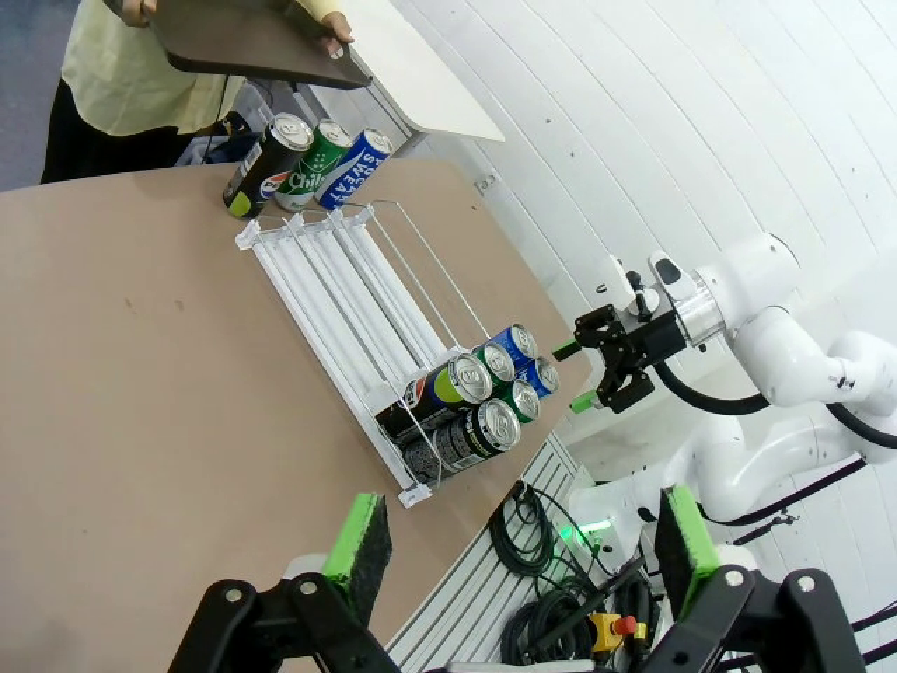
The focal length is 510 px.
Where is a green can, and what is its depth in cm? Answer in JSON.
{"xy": [331, 143], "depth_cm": 56.7}
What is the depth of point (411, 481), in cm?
57.2
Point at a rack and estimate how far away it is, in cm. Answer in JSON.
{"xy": [379, 332], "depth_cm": 66.0}
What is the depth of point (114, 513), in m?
0.332
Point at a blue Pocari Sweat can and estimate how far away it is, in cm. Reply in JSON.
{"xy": [515, 337], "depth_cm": 62.6}
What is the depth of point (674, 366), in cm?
193.8
